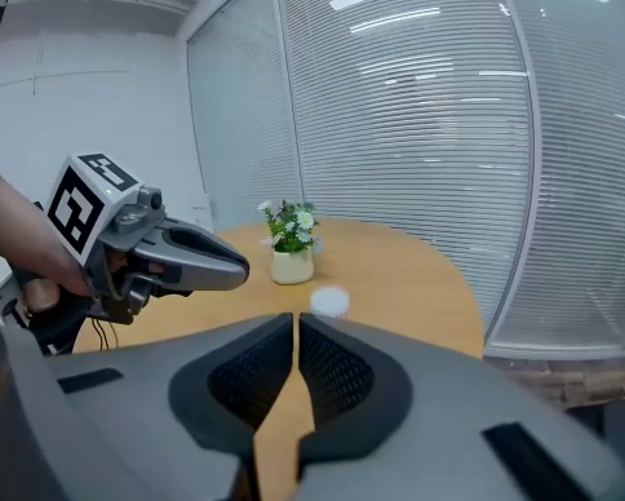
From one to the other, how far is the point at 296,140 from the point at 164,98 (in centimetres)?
145.5

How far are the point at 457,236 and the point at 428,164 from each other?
345mm

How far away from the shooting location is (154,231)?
0.485ft

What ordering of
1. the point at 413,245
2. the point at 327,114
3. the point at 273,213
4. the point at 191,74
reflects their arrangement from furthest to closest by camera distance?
the point at 191,74 > the point at 327,114 > the point at 413,245 > the point at 273,213

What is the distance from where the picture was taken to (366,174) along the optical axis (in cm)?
87.0

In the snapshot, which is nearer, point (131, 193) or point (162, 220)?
point (131, 193)

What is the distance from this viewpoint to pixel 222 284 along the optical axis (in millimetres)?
161

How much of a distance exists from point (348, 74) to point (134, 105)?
1843mm

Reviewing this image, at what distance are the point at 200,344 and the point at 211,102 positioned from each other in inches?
70.21

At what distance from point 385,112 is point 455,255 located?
0.713m

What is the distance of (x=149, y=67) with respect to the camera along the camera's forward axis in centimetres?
95.5

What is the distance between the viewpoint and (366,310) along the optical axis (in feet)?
1.182

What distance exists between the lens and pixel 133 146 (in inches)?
45.00

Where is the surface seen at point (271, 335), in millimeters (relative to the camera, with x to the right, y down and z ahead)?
(-18, 39, 85)

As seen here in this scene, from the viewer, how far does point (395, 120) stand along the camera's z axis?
0.691m

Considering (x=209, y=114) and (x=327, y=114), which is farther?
(x=209, y=114)

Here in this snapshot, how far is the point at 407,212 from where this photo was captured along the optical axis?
2.776 feet

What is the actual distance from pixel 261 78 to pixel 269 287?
1.229m

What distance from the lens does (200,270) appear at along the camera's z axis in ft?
0.479

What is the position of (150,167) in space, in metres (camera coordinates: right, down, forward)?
(-1.439, -0.695, 1.293)

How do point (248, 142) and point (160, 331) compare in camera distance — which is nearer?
point (160, 331)

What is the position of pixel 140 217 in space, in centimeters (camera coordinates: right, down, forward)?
(-14.8, -2.3, 13.0)

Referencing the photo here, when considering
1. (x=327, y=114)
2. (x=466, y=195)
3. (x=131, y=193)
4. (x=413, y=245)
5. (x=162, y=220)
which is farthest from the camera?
(x=327, y=114)
